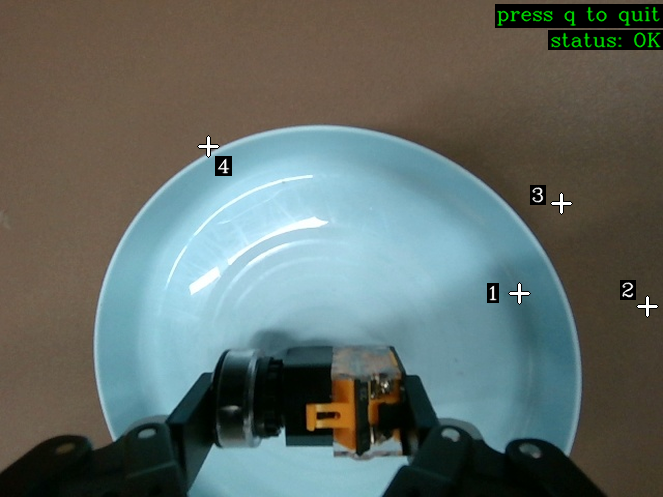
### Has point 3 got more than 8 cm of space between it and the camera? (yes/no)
Yes

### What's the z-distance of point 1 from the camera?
14.5 cm

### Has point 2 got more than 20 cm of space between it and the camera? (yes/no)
No

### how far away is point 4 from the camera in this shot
16.7 cm

